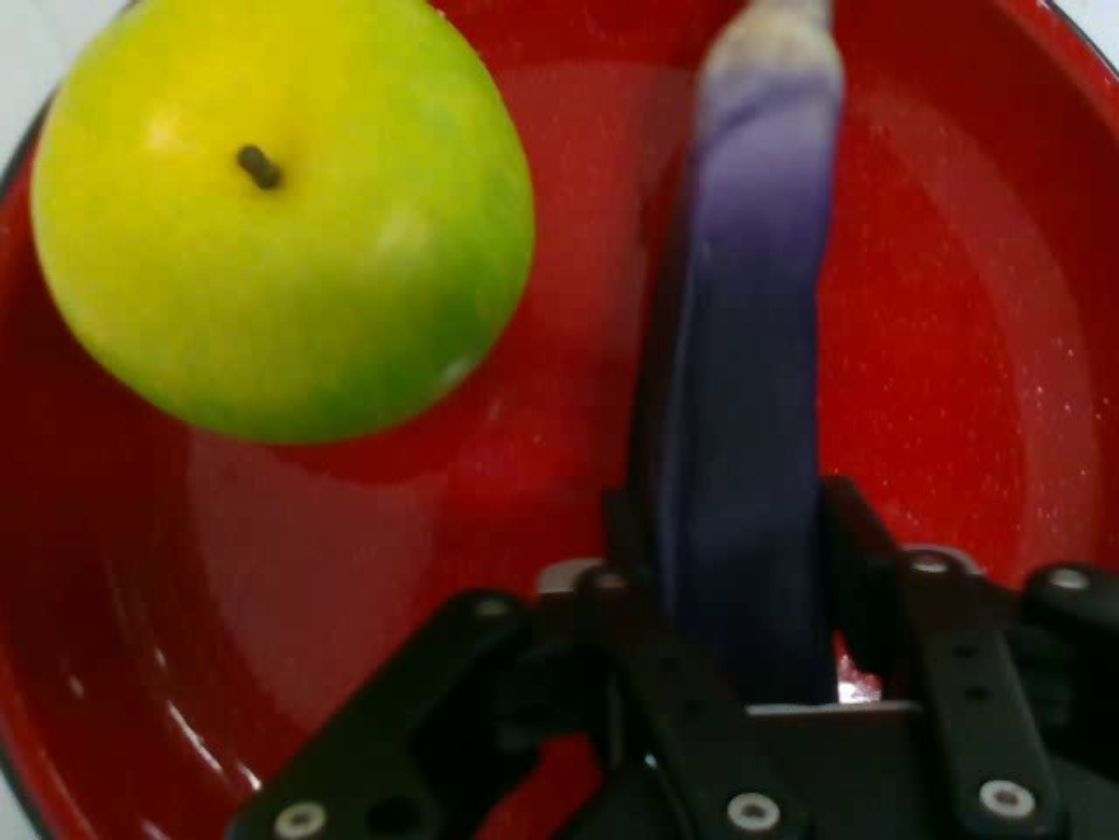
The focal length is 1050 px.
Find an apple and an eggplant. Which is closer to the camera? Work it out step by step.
Apple: at (282, 212), depth ≈ 16.1 cm
Eggplant: at (749, 436), depth ≈ 18.1 cm
Depths: 16.1 < 18.1
Closer: apple
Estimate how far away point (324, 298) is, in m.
0.164
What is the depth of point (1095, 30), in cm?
23.8
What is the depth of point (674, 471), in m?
0.181
